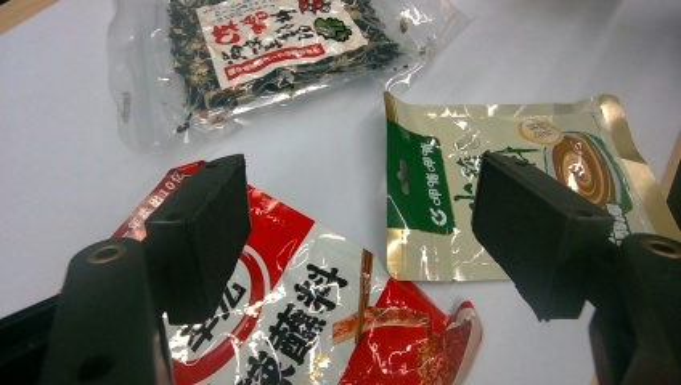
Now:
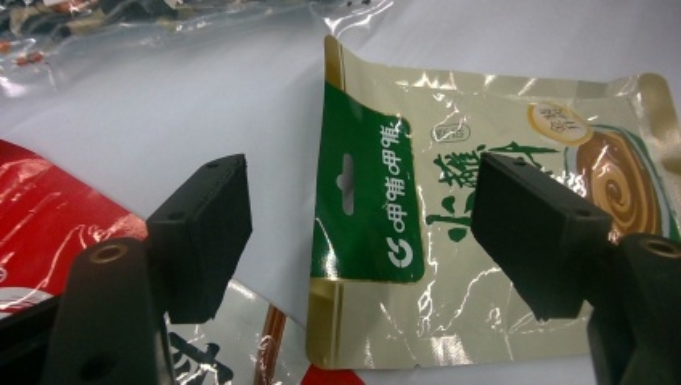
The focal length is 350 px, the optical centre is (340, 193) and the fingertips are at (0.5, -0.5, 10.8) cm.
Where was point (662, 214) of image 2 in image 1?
[615, 186]
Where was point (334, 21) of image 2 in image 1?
[387, 81]
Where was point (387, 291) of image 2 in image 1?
[432, 238]
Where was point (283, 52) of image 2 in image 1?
[354, 102]
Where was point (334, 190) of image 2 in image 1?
[396, 180]
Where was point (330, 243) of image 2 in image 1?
[397, 209]
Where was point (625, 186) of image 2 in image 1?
[587, 169]
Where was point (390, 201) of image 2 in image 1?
[430, 187]
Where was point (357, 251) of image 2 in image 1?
[413, 215]
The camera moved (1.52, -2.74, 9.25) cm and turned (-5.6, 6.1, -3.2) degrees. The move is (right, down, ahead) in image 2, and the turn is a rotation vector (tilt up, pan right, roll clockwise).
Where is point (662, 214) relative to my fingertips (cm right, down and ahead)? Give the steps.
Same point in image 1: (615, 186)
Lens distortion: small
Corrected for the turn = (615, 186) rotated by (5.6, -6.1, 3.2) degrees = (561, 167)
Disparity in x = 561 − 662 = -101 px
Pixels from centre = 561 − 340 = 221 px
Depth = (focal length × move right − pixels from centre × move ahead) ÷ disparity = (350 × 1.52 − 221 × 9.25) ÷ (-101) = (532 − 2044.25) ÷ (-101) = -1512.25 ÷ (-101) = 15.0 cm
Right of the camera ≈ 14.0 cm
Down from the camera ≈ 0.9 cm
From the fingertips = (right, down, depth) − fingertips = (14.0, 0.9, 15.0) − (0.5, -0.5, 10.8) = (13.5, 1.4, 4.2) cm
Between the fingers? no
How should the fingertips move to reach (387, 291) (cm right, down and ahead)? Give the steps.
Same point in image 1: (432, 238)
Lens distortion: small
Corrected for the turn = (432, 238) rotated by (5.6, -6.1, 3.2) degrees = (391, 207)
Disparity in y = 207 − 291 = -84 px
Pixels from centre = 207 − 193 = 14 px
Depth = (focal length × move down − pixels from centre × move ahead) ÷ disparity = (350 × (-2.74) − 14 × 9.25) ÷ (-84) = (-959 − 129.5) ÷ (-84) = -1088.5 ÷ (-84) = 13.0 cm
Right of the camera = (x − centre x) × depth ÷ focal length = (387 − 340) × 13.0 ÷ 350 = 1.7 cm
Down from the camera = (y − centre y) × depth ÷ focal length = (291 − 193) × 13.0 ÷ 350 = 3.6 cm
From the fingertips = (right, down, depth) − fingertips = (1.7, 3.6, 13.0) − (0.5, -0.5, 10.8) = (1.2, 4.1, 2.2) cm
Between the fingers? no
